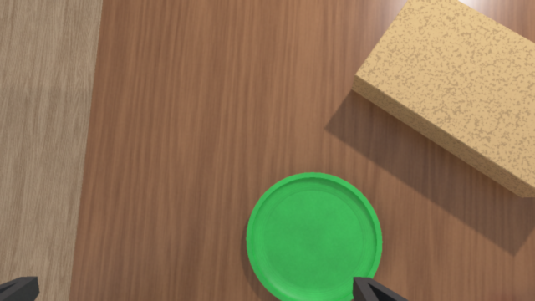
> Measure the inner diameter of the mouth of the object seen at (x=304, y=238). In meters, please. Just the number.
0.121
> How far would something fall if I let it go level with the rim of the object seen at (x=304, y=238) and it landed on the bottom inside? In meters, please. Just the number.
0.008
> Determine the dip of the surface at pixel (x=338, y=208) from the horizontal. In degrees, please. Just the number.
0
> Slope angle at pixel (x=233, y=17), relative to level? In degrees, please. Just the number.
0
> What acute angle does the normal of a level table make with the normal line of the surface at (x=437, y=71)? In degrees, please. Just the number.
0
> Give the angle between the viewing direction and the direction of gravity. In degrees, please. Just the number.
10
